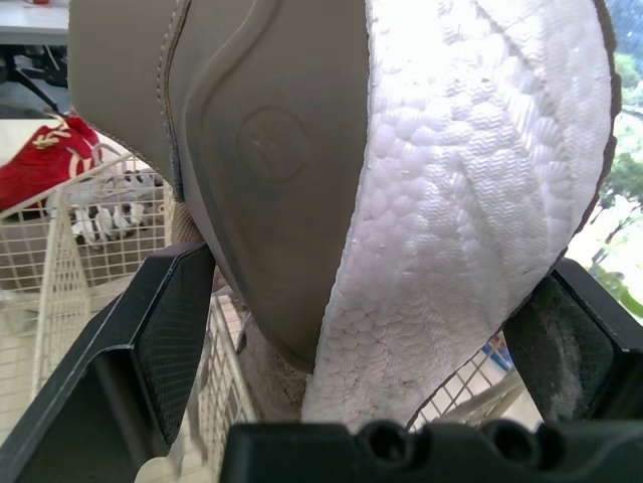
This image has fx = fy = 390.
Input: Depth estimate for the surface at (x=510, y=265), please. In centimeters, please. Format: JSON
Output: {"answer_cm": 7.1}
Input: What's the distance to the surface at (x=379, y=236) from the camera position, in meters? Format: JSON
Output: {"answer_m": 0.063}
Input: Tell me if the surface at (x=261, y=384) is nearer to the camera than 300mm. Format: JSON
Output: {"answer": true}
